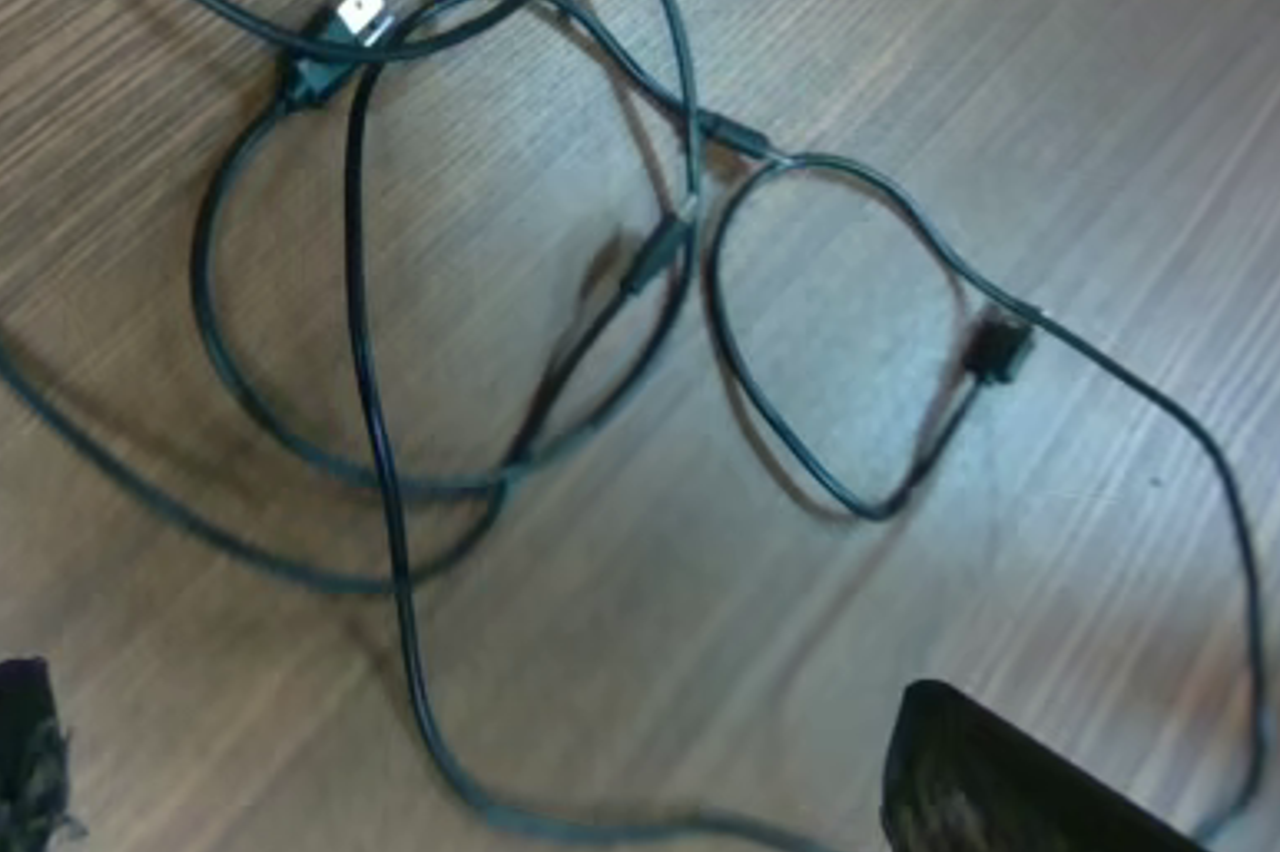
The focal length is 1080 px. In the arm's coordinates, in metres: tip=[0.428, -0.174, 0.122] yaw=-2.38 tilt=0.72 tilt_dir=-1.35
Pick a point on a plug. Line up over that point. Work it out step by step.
Plug: at (359, 21)
Going straight down, the gripper lands at: (204, 593)
Error right in the picture ≈ 0.026 m
Error up in the picture ≈ 0.124 m
Picture right, in the arm's axes = (cos(yaw), sin(yaw)) = (cos(-2.38), sin(-2.38)) = (-0.724, -0.690)
Picture up, in the arm's axes = (-sin(yaw), cos(yaw)) = (0.690, -0.724)
Move = error right × picture right + error up × picture up = 0.026 × (-0.724, -0.690) + 0.124 × (0.690, -0.724) = (0.067, -0.108) m
Goal = tip + move = (0.428, -0.174) + (0.067, -0.108) = (0.495, -0.282) m
Length of the move = √(0.067² + (-0.108)²) = 0.127 m
Lined up to begin with (within 0.02 m)? 0.127 ≥ 0.02, so no
